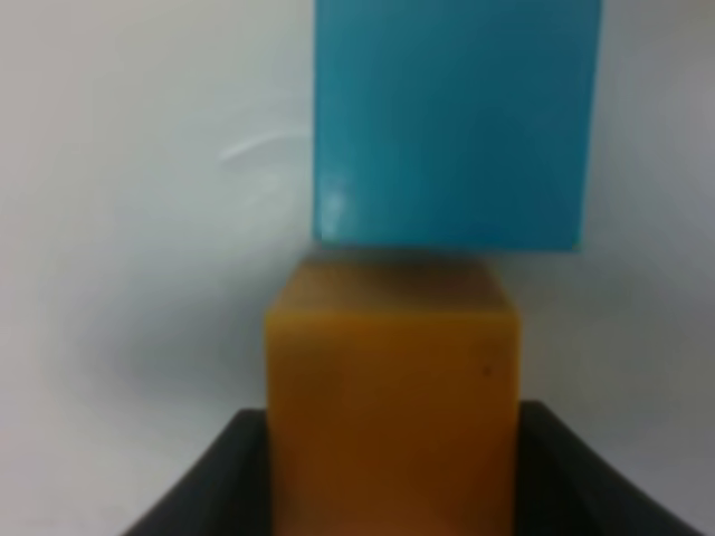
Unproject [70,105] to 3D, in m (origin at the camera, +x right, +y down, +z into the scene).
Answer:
(-0.057, -0.033, 0.136)

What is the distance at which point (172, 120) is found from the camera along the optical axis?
0.14 m

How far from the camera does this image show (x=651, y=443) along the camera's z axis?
0.321ft

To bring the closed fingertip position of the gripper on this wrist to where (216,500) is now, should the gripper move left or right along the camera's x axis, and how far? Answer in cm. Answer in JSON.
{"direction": "left", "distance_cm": 2.2}

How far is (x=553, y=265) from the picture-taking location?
0.14m

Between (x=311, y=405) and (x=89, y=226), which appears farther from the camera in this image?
(x=89, y=226)

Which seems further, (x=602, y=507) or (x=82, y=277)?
(x=82, y=277)

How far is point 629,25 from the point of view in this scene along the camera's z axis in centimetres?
12.8

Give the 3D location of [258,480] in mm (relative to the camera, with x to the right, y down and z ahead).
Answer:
(-16, 33, 108)

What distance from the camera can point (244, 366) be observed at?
147mm

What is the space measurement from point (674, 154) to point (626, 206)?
0.042 ft

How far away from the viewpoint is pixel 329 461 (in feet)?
0.37

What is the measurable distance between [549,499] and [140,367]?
88 mm

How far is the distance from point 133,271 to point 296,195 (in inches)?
1.49

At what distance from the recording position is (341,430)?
0.364 feet

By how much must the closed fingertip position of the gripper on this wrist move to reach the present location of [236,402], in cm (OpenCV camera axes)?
(-2.9, -0.1, 2.9)

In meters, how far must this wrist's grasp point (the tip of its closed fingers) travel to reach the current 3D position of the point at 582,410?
0.05

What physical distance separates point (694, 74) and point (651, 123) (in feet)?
0.04

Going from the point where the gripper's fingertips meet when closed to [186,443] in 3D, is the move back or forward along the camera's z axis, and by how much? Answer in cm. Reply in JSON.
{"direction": "forward", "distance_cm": 3.0}

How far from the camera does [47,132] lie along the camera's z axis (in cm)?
13.8

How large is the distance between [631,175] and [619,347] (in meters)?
0.04

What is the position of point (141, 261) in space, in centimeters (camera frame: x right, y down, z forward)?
(-4.6, -0.2, 14.2)

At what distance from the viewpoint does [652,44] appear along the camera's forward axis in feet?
0.42

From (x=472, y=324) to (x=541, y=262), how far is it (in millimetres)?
37
